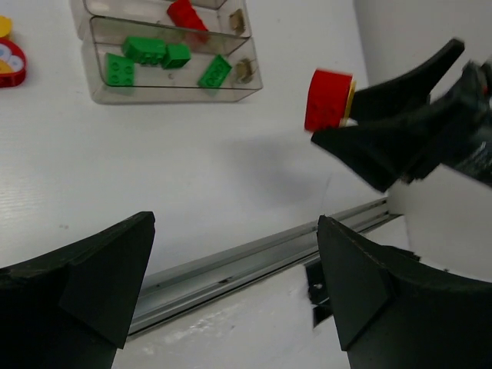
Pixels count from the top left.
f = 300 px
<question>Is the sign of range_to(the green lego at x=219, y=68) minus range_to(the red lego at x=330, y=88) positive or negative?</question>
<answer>positive</answer>
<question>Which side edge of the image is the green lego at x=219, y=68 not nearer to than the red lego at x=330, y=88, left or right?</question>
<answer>right</answer>
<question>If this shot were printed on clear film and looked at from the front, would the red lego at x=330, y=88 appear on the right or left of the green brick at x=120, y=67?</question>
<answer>right</answer>
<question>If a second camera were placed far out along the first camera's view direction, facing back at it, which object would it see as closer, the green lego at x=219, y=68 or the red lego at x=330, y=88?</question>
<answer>the green lego</answer>
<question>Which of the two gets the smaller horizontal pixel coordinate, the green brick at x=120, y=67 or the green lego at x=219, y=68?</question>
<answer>the green brick</answer>
